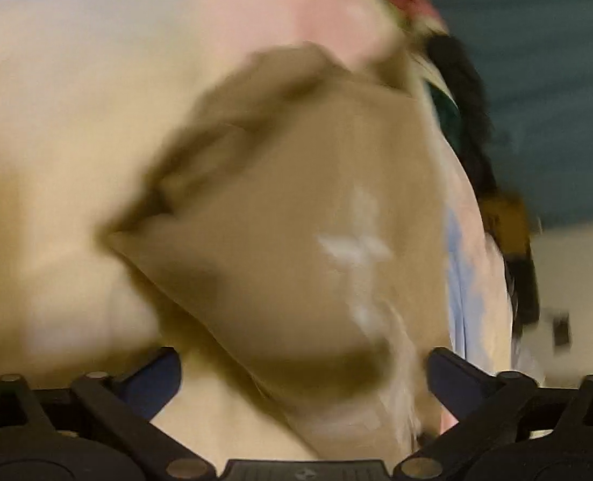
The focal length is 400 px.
pixel 432,27/pixel 492,205 farther from lens ... Pixel 492,205.
depth at pixel 513,56 ... 1.37 metres.
viewer distance to pixel 448,130 ... 1.24 metres.
measured depth of pixel 575,352 ... 1.52 metres.
direct distance pixel 575,352–pixel 492,205 ... 0.83 metres.
which nearer pixel 559,281 or pixel 444,92 ... Pixel 444,92.
